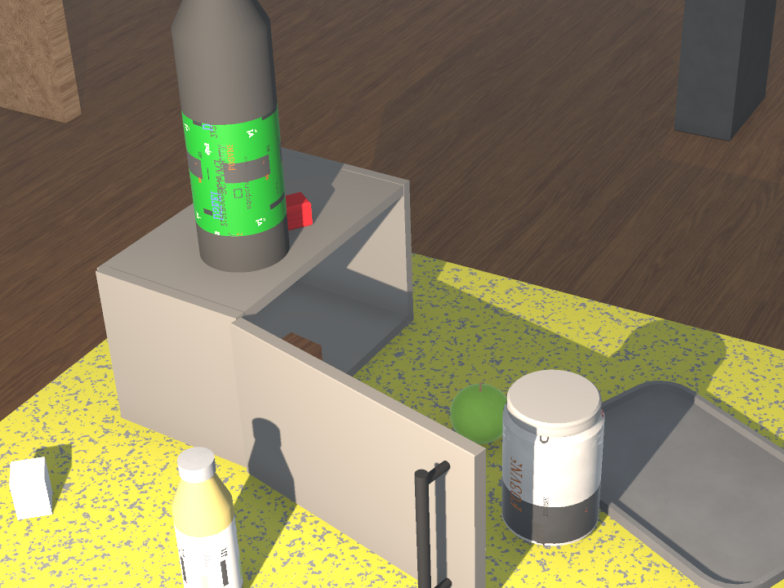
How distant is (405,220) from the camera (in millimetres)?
1469

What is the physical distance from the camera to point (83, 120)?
391.3cm

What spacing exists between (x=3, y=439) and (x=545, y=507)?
562 mm

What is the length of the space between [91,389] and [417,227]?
1932mm

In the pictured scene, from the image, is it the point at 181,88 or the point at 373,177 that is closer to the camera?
the point at 181,88

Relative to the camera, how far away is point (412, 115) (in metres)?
3.866

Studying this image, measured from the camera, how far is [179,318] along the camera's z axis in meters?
1.284

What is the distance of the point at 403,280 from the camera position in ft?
4.958

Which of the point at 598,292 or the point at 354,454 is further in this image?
the point at 598,292

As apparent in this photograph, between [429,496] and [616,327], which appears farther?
[616,327]

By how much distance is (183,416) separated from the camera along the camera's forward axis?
1355 mm

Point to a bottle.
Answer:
(205, 524)

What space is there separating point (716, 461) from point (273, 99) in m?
0.543

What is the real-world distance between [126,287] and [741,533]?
0.612m

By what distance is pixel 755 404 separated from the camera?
4.581ft

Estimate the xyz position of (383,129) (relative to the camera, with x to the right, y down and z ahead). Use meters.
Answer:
(-0.024, -0.455, 3.797)

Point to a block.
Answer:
(31, 487)

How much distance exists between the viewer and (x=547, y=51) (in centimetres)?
422.2

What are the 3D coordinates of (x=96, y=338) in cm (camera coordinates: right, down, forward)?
(-63.9, 9.6, 297.3)
